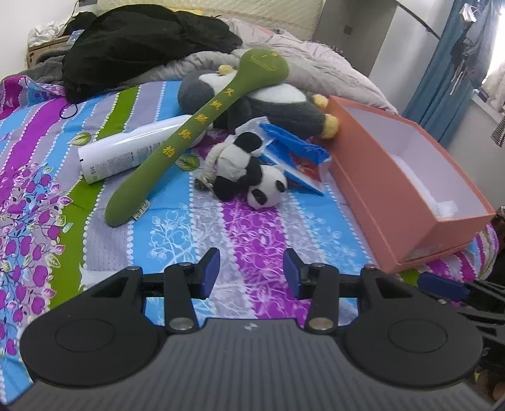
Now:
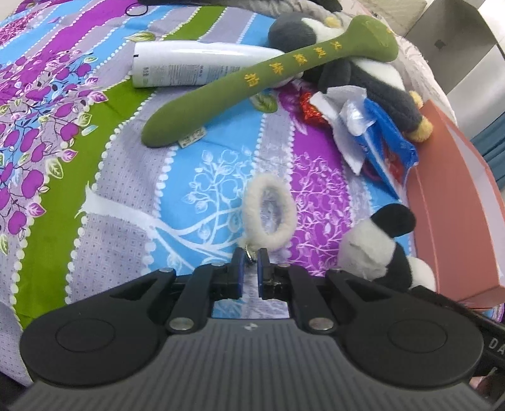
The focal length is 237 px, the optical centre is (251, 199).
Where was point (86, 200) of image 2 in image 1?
[82, 276]
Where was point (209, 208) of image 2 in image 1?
[167, 256]
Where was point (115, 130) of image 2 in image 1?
[86, 222]
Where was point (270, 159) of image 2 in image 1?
[203, 206]
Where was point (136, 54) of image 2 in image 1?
[81, 158]
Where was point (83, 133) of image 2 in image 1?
[64, 231]
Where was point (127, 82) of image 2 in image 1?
[82, 181]
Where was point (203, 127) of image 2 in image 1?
[146, 200]
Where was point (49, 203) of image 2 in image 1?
[57, 285]
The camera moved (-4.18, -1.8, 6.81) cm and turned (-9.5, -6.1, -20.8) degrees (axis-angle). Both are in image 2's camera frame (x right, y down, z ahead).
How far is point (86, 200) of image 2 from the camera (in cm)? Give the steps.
In image 1: (82, 276)
Lens distortion: too large to triangulate
Estimated depth: about 15.0 cm
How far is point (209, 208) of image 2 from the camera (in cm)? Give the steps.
In image 1: (167, 256)
Lens distortion: too large to triangulate
Estimated depth: about 19.9 cm
